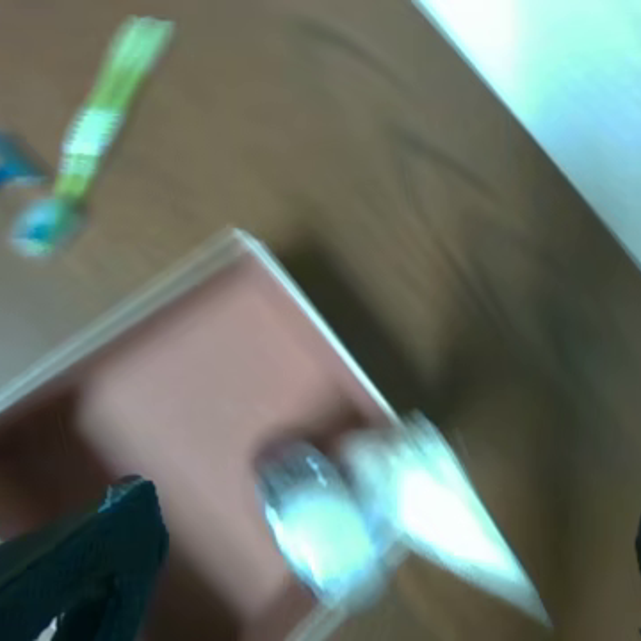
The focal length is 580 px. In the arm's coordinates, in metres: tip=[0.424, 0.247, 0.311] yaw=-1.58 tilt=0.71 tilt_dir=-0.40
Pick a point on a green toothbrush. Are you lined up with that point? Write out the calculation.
Green toothbrush: pixel (50, 219)
Where the gripper would land, going straight down: (247, 465)
Error right in the picture ~ -0.136 m
Error up in the picture ~ 0.155 m
Picture right, in the arm's axes = (cos(yaw), sin(yaw)) = (cos(-1.58), sin(-1.58)) = (-0.009, -1.000)
Picture up, in the arm's axes = (-sin(yaw), cos(yaw)) = (1.000, -0.009)
Move = error right * picture right + error up * picture up = -0.136 * (-0.009, -1.000) + 0.155 * (1.000, -0.009) = (0.156, 0.135) m
New position = tip + move = (0.424, 0.247) + (0.156, 0.135) = (0.580, 0.382) m
Distance to move = sqrt(0.156**2 + 0.135**2) = 0.206 m
Lined up (within 0.02 m)? 0.206 >= 0.02, so no
